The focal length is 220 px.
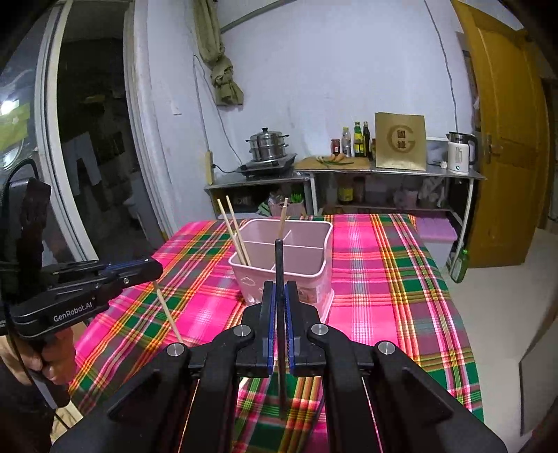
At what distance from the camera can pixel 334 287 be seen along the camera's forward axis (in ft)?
1.265

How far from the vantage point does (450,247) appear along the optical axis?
105.9 centimetres

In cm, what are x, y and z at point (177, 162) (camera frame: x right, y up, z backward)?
(-62.0, 44.5, -117.7)

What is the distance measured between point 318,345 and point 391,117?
1166 mm

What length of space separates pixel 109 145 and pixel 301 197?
269.2 centimetres

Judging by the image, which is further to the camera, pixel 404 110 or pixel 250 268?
pixel 404 110

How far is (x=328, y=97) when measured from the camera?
1.288 metres

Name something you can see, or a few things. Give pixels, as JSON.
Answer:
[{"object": "black chopstick", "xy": [280, 265]}]

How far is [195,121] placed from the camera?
1243 millimetres

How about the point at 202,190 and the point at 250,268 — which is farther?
the point at 202,190

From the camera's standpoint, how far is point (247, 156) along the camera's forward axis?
1.721 metres

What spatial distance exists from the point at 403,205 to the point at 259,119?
1.270 meters

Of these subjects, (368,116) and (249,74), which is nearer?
(368,116)

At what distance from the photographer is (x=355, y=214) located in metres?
0.639

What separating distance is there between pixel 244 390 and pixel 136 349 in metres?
0.229

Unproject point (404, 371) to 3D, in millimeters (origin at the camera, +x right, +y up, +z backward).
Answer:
(43, -47, -52)

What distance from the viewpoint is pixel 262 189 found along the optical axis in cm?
153.9

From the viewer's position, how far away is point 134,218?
237.5cm
